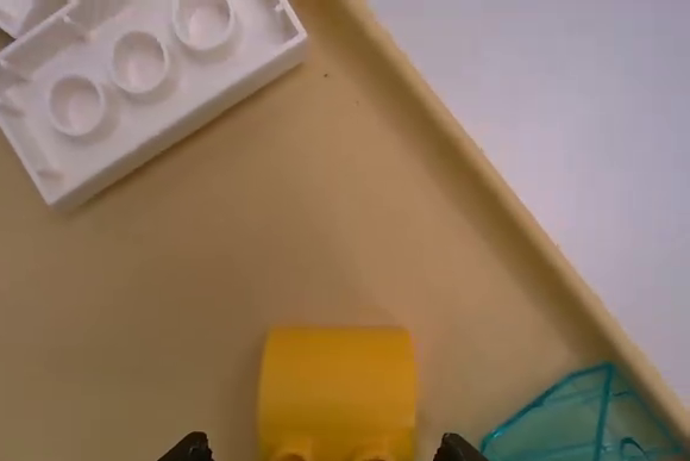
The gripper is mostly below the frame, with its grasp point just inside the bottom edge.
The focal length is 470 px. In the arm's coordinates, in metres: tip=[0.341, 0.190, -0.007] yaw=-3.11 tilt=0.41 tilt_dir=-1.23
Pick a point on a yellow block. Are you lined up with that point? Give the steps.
Yellow block: pixel (336, 394)
Spot straight below the gripper: (321, 459)
Gap right in the image ~ 0.004 m
Gap up in the image ~ 0.016 m
Image right, in the arm's axes = (cos(yaw), sin(yaw)) = (cos(-3.11), sin(-3.11)) = (-1.000, -0.032)
Image up, in the arm's axes = (-sin(yaw), cos(yaw)) = (0.032, -1.000)
Move = gap right * image right + gap up * image up = 0.004 * (-1.000, -0.032) + 0.016 * (0.032, -1.000) = (-0.003, -0.016) m
Goal = tip + move = (0.341, 0.190) + (-0.003, -0.016) = (0.338, 0.174) m
Distance to move = sqrt((-0.003)**2 + (-0.016)**2) = 0.016 m
Lined up (within 0.02 m)? 0.016 < 0.02, so yes
